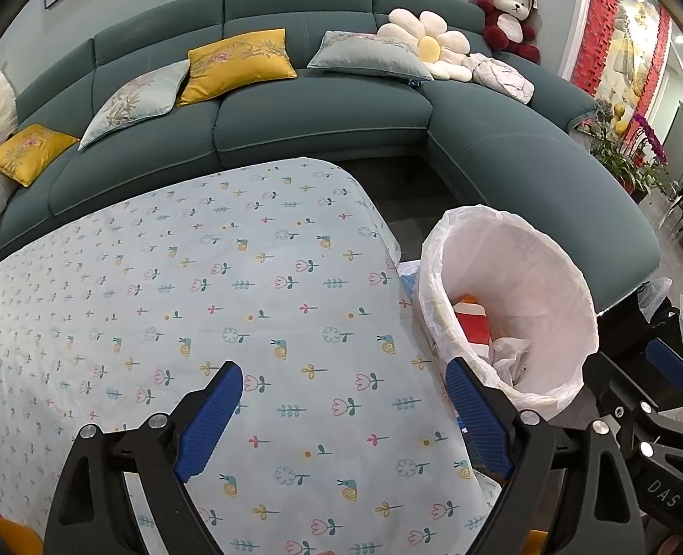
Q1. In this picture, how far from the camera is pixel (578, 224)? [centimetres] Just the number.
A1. 44.7

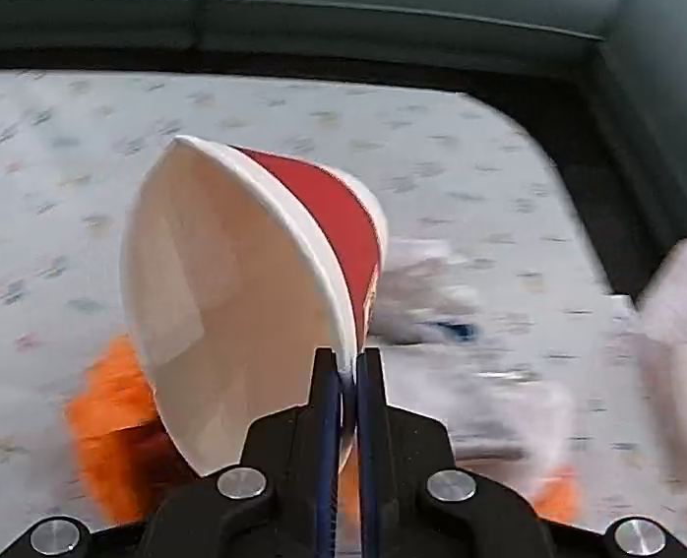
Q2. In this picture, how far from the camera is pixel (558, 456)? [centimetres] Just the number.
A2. 27.9

